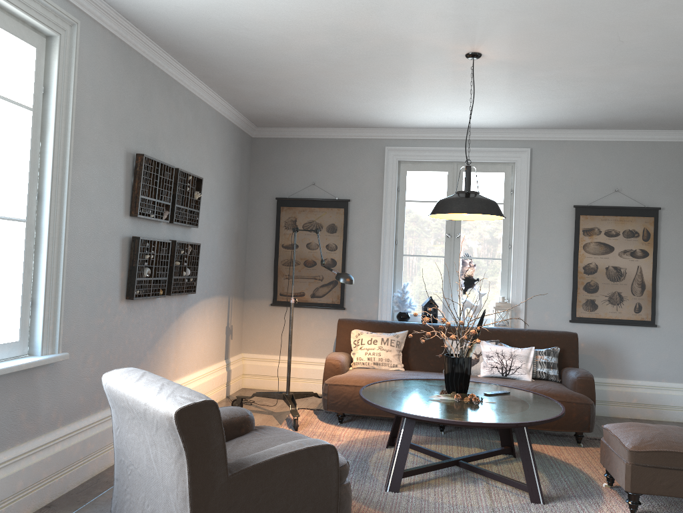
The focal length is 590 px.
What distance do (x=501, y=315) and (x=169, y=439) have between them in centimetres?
416

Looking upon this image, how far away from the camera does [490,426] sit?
126 inches

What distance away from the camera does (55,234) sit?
3094mm

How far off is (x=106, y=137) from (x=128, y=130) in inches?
10.5

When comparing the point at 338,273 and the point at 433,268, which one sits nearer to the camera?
the point at 338,273

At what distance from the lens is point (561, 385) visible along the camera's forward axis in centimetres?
481

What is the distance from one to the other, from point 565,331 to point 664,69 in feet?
7.56

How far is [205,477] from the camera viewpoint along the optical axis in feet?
7.03

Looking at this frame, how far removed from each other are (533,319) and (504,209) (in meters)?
1.13

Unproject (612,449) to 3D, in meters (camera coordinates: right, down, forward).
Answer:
(1.59, 1.15, 3.46)

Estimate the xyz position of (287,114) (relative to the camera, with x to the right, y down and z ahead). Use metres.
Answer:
(-0.52, -1.32, 5.65)

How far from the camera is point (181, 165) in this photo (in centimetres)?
462

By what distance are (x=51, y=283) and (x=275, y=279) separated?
323 cm

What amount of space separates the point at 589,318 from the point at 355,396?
8.33 ft

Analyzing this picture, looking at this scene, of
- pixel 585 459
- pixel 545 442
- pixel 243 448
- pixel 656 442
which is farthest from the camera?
pixel 545 442

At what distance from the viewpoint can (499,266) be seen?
5.92 meters

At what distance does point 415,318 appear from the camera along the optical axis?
6.03 m

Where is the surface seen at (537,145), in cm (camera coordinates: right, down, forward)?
(195, -106, 586)

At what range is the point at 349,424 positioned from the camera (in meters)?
4.86

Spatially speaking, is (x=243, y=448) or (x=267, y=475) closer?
(x=267, y=475)

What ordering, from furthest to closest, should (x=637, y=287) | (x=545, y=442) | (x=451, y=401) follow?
1. (x=637, y=287)
2. (x=545, y=442)
3. (x=451, y=401)

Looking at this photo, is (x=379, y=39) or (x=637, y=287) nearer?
(x=379, y=39)

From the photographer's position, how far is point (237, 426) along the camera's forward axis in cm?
294
